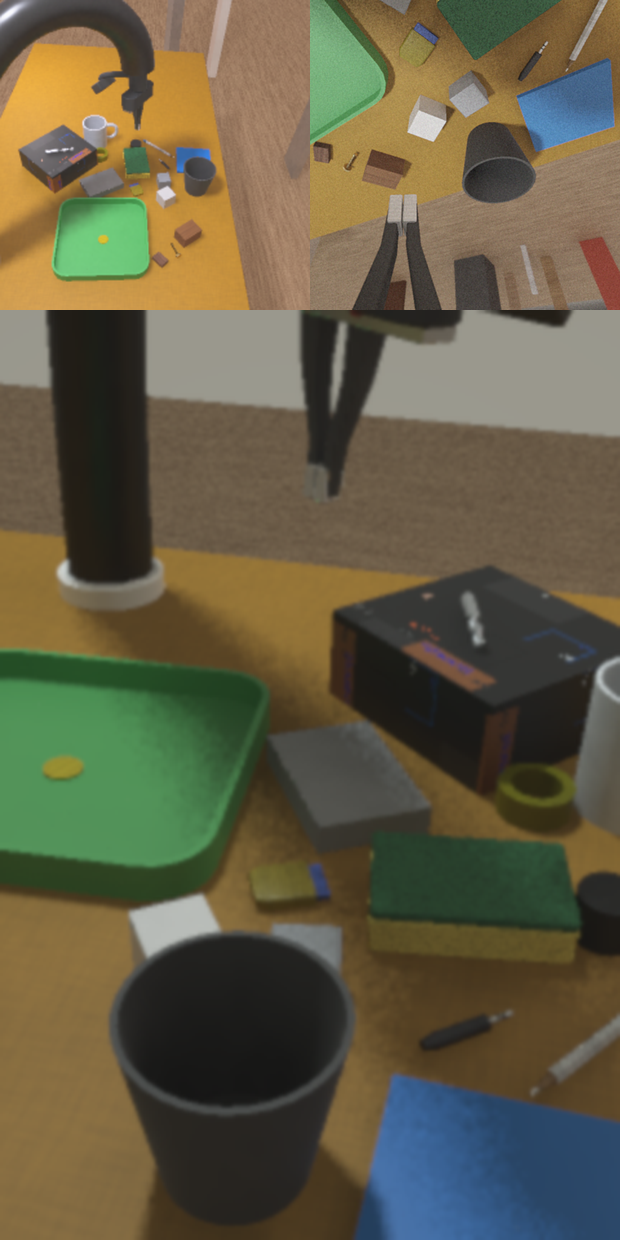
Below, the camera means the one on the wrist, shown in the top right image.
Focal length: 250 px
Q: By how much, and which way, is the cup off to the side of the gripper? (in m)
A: Right: 0.12 meters.
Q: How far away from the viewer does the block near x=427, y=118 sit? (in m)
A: Roughly 0.31 meters.
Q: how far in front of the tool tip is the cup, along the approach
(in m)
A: Roughly 0.19 meters.
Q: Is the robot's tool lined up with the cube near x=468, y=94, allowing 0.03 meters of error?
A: No.
